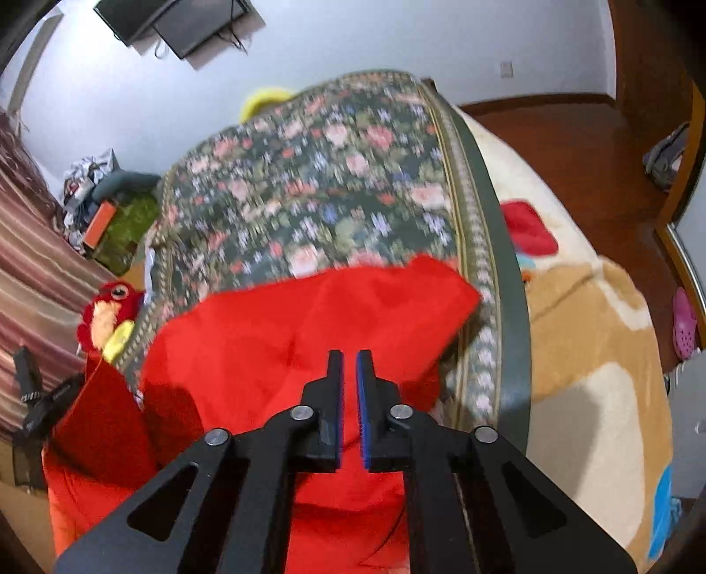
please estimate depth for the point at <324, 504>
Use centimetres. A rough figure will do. Close to 16 cm.
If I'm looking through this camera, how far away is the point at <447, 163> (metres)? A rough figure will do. Maybe 0.35 m.
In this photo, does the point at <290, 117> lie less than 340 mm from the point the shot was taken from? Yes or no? no
